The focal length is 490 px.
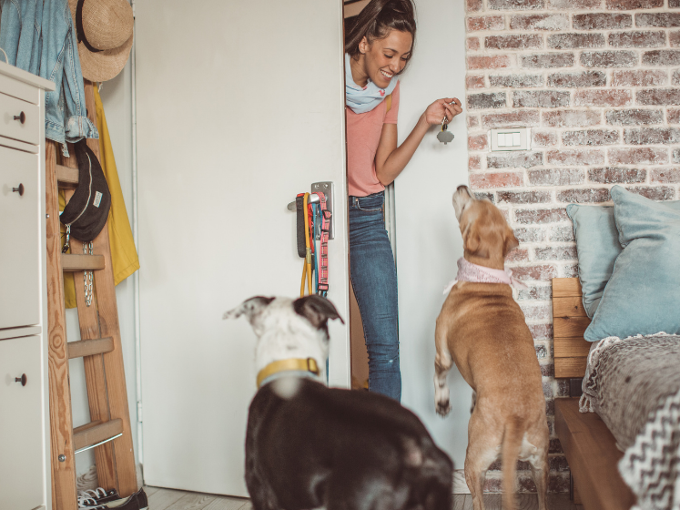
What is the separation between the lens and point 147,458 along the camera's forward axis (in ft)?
7.32

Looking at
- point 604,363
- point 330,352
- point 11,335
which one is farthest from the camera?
point 330,352

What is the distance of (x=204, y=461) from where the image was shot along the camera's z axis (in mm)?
2136

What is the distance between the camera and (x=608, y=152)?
219 cm

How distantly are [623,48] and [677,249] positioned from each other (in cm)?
99

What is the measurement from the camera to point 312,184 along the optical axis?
6.49 feet

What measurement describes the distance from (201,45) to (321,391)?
67.7 inches

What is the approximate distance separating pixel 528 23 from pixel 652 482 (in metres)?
1.91

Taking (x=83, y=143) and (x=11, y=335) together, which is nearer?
(x=11, y=335)

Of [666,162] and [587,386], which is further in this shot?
[666,162]

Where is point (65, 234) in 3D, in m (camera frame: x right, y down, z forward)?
(-1.09, -0.08, 1.91)

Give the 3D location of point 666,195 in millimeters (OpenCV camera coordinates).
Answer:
(1418, -259, 2160)

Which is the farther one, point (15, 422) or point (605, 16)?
point (605, 16)

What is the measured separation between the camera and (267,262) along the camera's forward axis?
80.4 inches

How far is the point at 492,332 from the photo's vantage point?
5.48 ft

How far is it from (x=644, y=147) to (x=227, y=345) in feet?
6.64

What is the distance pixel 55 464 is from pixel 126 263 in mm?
832

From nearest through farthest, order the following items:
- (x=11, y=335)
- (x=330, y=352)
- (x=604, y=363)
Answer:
(x=11, y=335) < (x=604, y=363) < (x=330, y=352)

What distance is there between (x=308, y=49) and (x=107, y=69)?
2.76 ft

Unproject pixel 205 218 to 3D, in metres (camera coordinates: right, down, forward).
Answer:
(-0.60, -0.16, 2.15)

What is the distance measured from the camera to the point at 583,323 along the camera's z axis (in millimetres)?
2141

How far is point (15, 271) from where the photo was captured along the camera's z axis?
1362 millimetres

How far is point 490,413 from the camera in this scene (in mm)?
1538
